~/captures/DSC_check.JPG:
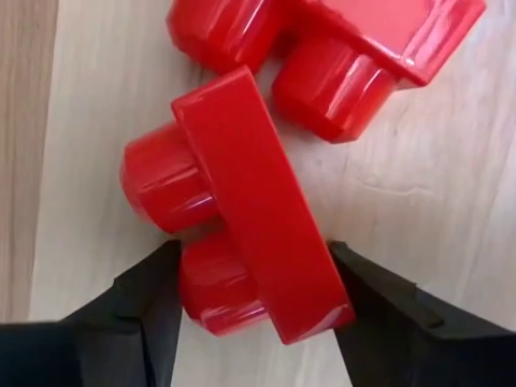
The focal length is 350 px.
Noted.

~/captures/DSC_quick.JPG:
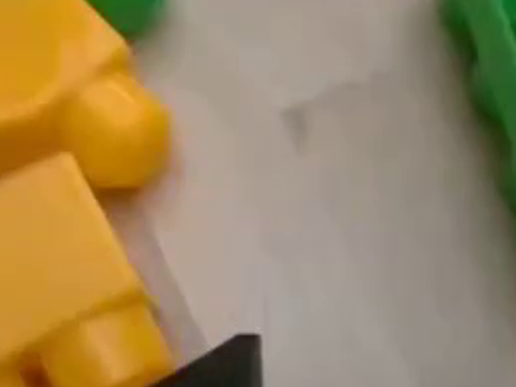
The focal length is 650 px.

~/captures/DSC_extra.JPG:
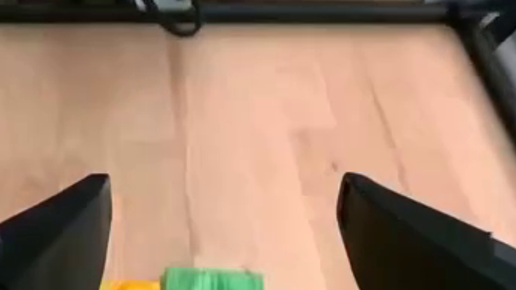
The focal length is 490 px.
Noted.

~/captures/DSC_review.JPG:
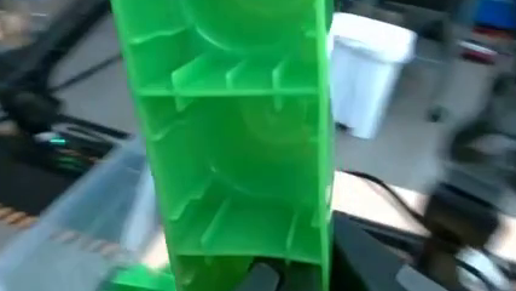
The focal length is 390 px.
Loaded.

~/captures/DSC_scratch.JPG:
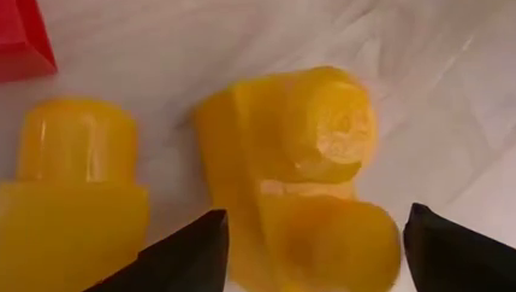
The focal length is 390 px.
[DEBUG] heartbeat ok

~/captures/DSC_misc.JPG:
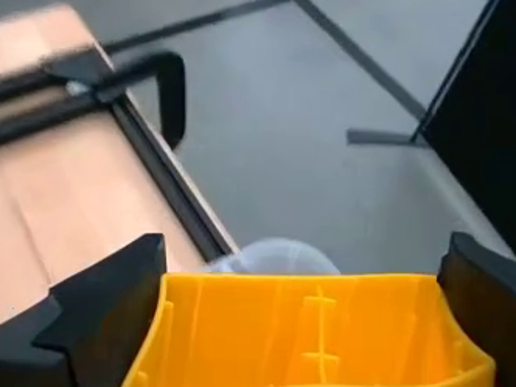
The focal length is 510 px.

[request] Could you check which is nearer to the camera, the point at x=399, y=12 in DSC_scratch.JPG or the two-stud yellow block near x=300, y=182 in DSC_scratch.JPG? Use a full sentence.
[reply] The nearer to the camera, of the point at x=399, y=12 in DSC_scratch.JPG and the two-stud yellow block near x=300, y=182 in DSC_scratch.JPG, is the two-stud yellow block near x=300, y=182 in DSC_scratch.JPG.
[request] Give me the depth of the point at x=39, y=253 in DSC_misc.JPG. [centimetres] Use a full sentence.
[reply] The z-distance from the camera to the point at x=39, y=253 in DSC_misc.JPG is 42.7cm.
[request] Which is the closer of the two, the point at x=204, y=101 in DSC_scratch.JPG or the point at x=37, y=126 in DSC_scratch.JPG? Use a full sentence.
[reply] For the point at x=204, y=101 in DSC_scratch.JPG versus the point at x=37, y=126 in DSC_scratch.JPG, closer to the camera is the point at x=37, y=126 in DSC_scratch.JPG.
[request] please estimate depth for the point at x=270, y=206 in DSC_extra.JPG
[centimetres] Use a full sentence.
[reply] The point at x=270, y=206 in DSC_extra.JPG appears at a camera distance of 38.2cm.
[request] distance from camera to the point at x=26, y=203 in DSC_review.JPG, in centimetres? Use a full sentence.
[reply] The z-distance from the camera to the point at x=26, y=203 in DSC_review.JPG is 155.9cm.
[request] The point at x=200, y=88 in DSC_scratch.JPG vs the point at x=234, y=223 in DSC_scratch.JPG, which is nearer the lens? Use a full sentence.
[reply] Between the point at x=200, y=88 in DSC_scratch.JPG and the point at x=234, y=223 in DSC_scratch.JPG, the one closer to the camera is the point at x=234, y=223 in DSC_scratch.JPG.
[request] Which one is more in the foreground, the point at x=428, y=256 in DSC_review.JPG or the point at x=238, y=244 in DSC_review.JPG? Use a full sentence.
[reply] Looking at the point at x=428, y=256 in DSC_review.JPG and the point at x=238, y=244 in DSC_review.JPG, what sits nearer the lens is the point at x=238, y=244 in DSC_review.JPG.
